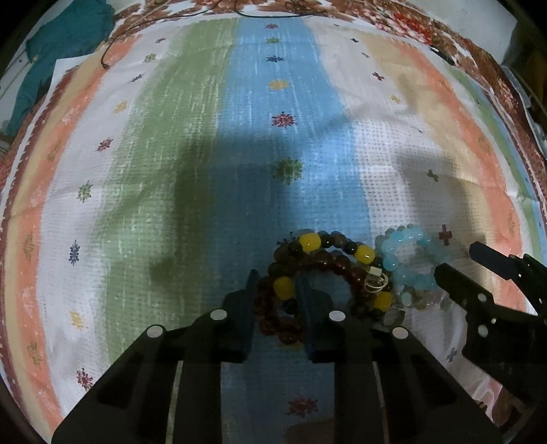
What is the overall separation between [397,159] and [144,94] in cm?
28.4

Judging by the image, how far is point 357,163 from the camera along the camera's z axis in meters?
0.158

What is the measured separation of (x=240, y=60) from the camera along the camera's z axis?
0.197 meters

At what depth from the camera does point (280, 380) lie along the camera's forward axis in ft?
0.370

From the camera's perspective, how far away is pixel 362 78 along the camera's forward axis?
202mm

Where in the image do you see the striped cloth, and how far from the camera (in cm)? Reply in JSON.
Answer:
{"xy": [204, 136], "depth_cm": 16.1}

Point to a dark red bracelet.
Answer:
(338,264)

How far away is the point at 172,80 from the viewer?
0.183 metres

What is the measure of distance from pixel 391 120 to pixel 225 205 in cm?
18.5

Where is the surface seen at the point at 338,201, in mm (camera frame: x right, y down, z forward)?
(45, -18, 149)

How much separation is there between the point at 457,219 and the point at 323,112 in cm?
16.9

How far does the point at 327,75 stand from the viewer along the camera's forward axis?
19.6cm

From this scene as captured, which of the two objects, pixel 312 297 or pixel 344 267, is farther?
pixel 344 267

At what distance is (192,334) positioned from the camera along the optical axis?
66 mm

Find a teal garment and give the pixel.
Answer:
(65, 44)

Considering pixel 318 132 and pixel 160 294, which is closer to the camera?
pixel 160 294

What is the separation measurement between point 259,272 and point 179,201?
0.251ft

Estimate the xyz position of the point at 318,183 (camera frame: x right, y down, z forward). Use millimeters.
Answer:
(30, -31, 152)

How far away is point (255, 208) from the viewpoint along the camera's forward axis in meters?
0.144

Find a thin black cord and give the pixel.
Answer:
[154, 20]

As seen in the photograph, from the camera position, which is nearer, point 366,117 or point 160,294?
point 160,294
